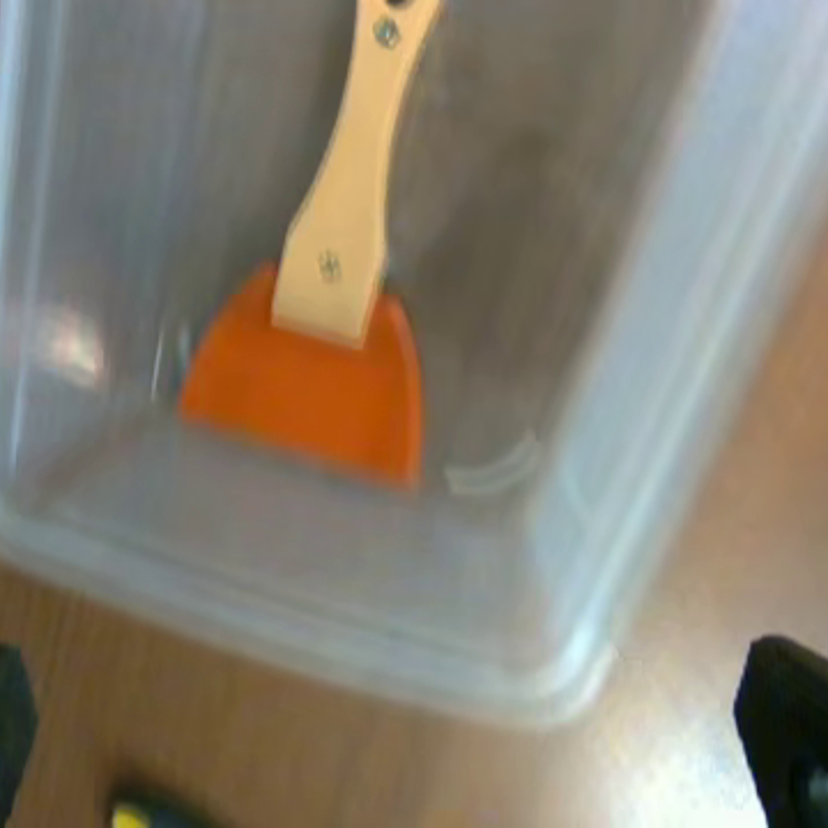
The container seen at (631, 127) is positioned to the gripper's right.
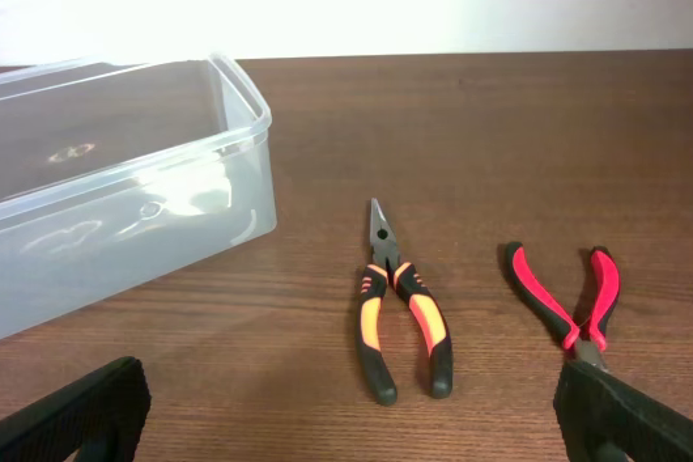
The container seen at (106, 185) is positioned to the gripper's left.
